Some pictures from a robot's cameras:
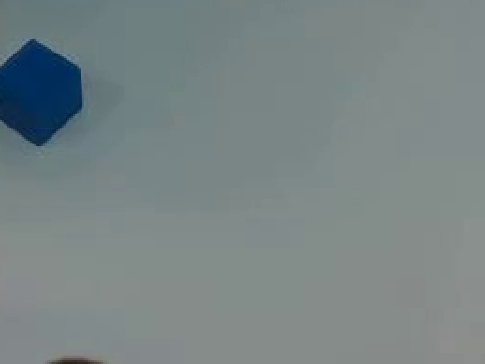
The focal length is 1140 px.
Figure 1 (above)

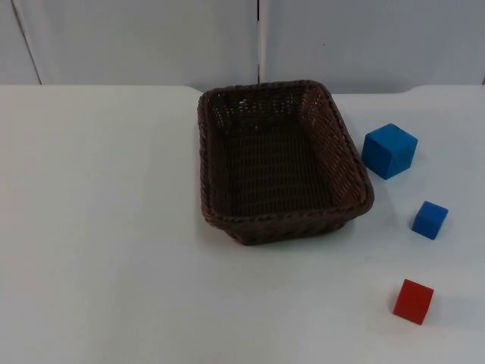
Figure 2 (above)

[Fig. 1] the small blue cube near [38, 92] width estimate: 4 centimeters
